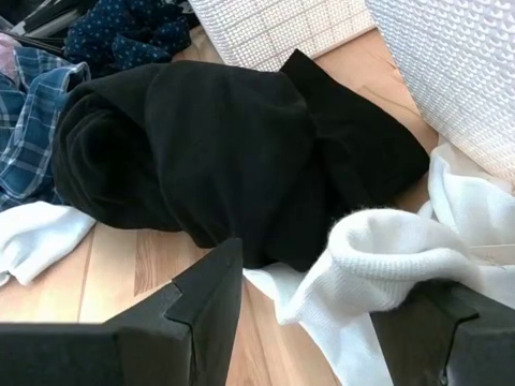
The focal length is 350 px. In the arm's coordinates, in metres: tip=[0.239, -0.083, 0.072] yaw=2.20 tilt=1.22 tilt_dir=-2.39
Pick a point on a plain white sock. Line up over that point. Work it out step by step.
Plain white sock: at (401, 252)
Going straight down, the gripper lands at: (343, 351)
Error right in the image: about 0.028 m
Error up in the image: about -0.021 m (as if seen from straight overhead; perspective puts the point's pixel above the landing spot)
Image right, in the arm's axes = (cos(yaw), sin(yaw)) = (cos(2.20), sin(2.20)) = (-0.589, 0.808)
Image up, in the arm's axes = (-sin(yaw), cos(yaw)) = (-0.808, -0.589)
Move = error right * image right + error up * image up = 0.028 * (-0.589, 0.808) + (-0.021) * (-0.808, -0.589) = (0.000, 0.035) m
Goal = tip + move = (0.239, -0.083) + (0.000, 0.035) = (0.239, -0.048) m
Distance to move = sqrt(0.000^2 + 0.035^2) = 0.035 m
Already lined up (within 0.02 m)? 0.035 >= 0.02, so no
